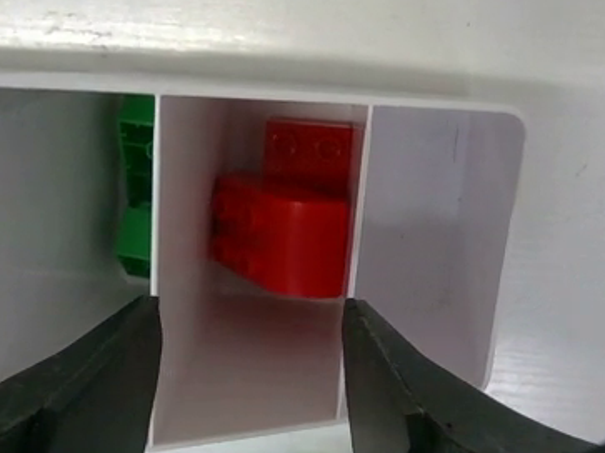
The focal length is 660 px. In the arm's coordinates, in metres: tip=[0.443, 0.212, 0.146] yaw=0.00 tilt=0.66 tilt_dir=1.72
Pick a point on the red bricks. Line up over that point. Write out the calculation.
Red bricks: at (285, 237)
Where the gripper would land: (281, 246)
Error right in the picture ≈ 0.002 m
Error up in the picture ≈ 0.003 m
Picture right, in the arm's axes = (cos(yaw), sin(yaw)) = (cos(0.00), sin(0.00)) = (1.000, 0.000)
Picture up, in the arm's axes = (-sin(yaw), cos(yaw)) = (0.000, 1.000)
Move = error right × picture right + error up × picture up = 0.002 × (1.000, 0.000) + 0.003 × (0.000, 1.000) = (0.002, 0.003) m
Target = tip + move = (0.443, 0.212) + (0.002, 0.003) = (0.445, 0.215) m
Distance to move = √(0.002² + 0.003²) = 0.004 m
Lined up already (within 0.02 m)? 0.004 < 0.02, so yes
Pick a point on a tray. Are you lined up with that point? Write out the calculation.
Tray: at (12, 253)
Where the gripper would land: (281, 246)
Error right in the picture ≈ -0.070 m
Error up in the picture ≈ 0.005 m
Picture right, in the arm's axes = (cos(yaw), sin(yaw)) = (cos(0.00), sin(0.00)) = (1.000, 0.000)
Picture up, in the arm's axes = (-sin(yaw), cos(yaw)) = (0.000, 1.000)
Move = error right × picture right + error up × picture up = -0.070 × (1.000, 0.000) + 0.005 × (0.000, 1.000) = (-0.070, 0.005) m
Target = tip + move = (0.443, 0.212) + (-0.070, 0.005) = (0.373, 0.217) m
Distance to move = √((-0.070)² + 0.005²) = 0.070 m
Lined up (within 0.02 m)? 0.070 ≥ 0.02, so no
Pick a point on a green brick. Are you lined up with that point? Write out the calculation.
Green brick: at (135, 185)
Where the gripper would land: (281, 246)
Error right in the picture ≈ -0.062 m
Error up in the picture ≈ 0.012 m
Picture right, in the arm's axes = (cos(yaw), sin(yaw)) = (cos(0.00), sin(0.00)) = (1.000, 0.000)
Picture up, in the arm's axes = (-sin(yaw), cos(yaw)) = (0.000, 1.000)
Move = error right × picture right + error up × picture up = -0.062 × (1.000, 0.000) + 0.012 × (0.000, 1.000) = (-0.062, 0.012) m
Target = tip + move = (0.443, 0.212) + (-0.062, 0.012) = (0.381, 0.224) m
Distance to move = √((-0.062)² + 0.012²) = 0.063 m
Lined up (within 0.02 m)? 0.063 ≥ 0.02, so no
